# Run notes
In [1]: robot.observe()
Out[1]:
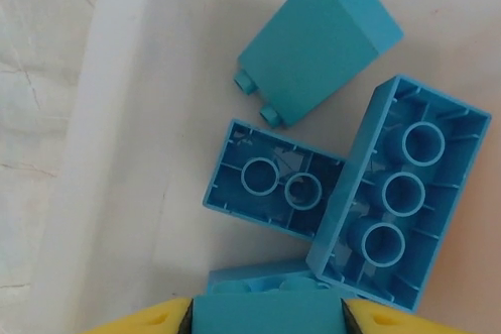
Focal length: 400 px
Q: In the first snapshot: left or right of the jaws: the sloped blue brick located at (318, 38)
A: Right.
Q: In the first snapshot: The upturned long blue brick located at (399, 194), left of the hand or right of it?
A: Right.
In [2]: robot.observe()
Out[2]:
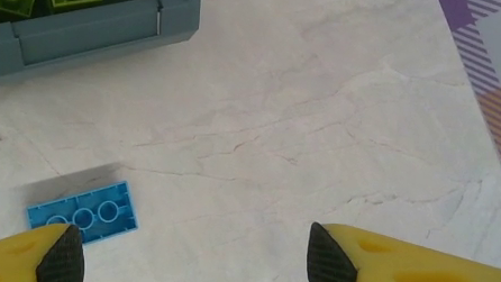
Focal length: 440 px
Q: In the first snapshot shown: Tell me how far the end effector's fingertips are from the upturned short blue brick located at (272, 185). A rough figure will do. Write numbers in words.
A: Fifty millimetres.
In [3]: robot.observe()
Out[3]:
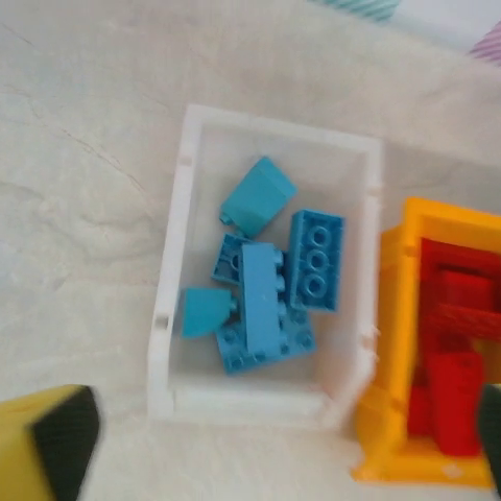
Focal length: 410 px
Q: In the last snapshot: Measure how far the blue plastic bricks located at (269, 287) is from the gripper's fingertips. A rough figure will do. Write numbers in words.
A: One hundred fifty-three millimetres.
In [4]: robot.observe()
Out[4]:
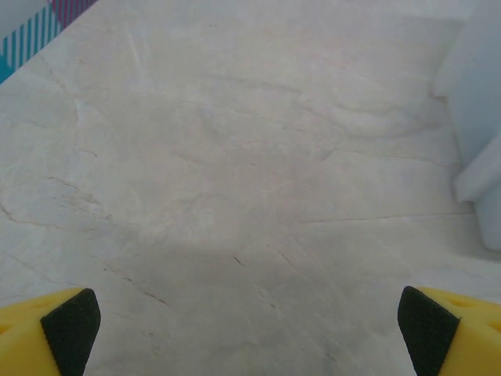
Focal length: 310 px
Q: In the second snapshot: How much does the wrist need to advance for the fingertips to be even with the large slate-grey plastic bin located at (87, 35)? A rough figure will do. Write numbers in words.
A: One hundred ninety-one millimetres.
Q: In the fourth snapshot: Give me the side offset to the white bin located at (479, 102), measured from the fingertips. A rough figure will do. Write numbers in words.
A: One hundred thirty-two millimetres right.
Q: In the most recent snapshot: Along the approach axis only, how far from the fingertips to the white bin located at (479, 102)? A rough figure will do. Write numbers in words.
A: One hundred eight millimetres.
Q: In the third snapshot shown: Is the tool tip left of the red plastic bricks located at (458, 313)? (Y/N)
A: Y.
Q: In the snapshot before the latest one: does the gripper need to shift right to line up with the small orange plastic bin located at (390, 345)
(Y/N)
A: Y.
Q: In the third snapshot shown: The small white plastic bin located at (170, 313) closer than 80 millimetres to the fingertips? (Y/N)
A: N.
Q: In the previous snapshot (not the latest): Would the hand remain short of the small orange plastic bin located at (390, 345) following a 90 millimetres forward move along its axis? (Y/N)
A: Y.
